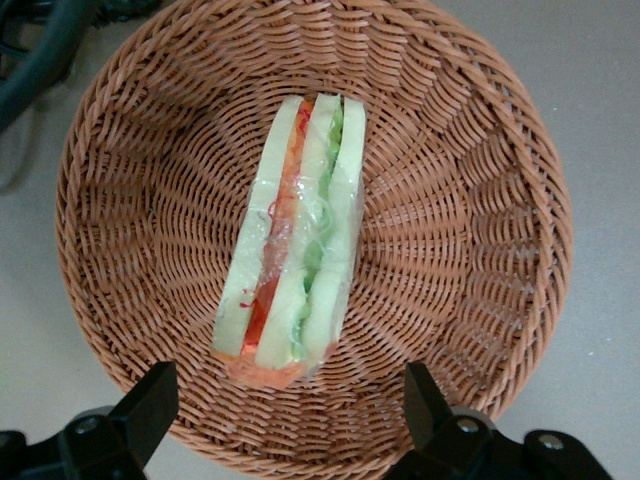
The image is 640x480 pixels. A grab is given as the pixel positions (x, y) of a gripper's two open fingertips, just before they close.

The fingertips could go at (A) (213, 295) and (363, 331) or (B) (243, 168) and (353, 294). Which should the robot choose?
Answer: A

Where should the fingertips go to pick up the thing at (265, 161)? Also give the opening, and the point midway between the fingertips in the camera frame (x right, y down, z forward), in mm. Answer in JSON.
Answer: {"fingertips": [[210, 249], [384, 264]], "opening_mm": 83, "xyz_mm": [-13, 5, 180]}

